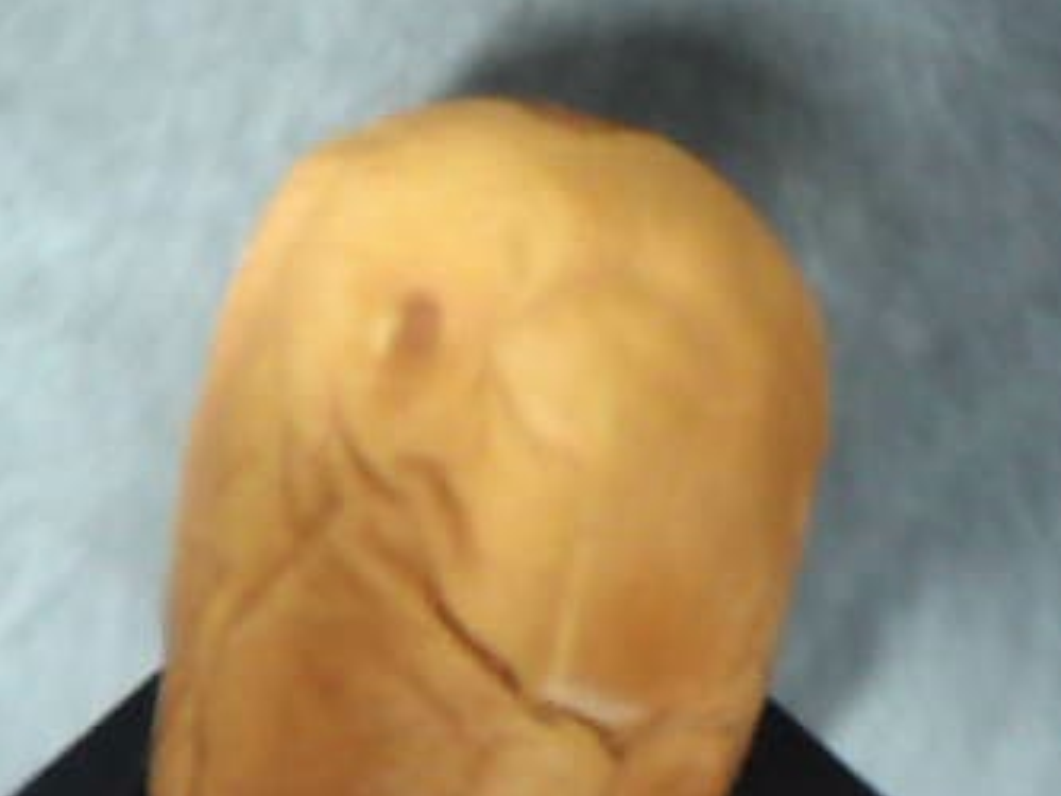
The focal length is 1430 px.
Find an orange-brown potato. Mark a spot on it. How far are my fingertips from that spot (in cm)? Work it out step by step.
Where the fingertips would meet: at (432, 709), depth ≈ 12.3 cm
Orange-brown potato: at (473, 590), depth ≈ 10.0 cm
Forward = object depth - fingertip depth = 10.0 - 12.3 = -2.3 cm
Right of the fingertips ≈ 0.3 cm
Down from the fingertips ≈ -1.4 cm
Straight-line distance = √(forward² + right² + down²) = √((-2.3)² + 0.3² + (-1.4)²) = 2.7 cm
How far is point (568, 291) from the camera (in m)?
0.10
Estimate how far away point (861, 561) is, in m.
0.14
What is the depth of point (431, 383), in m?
0.10
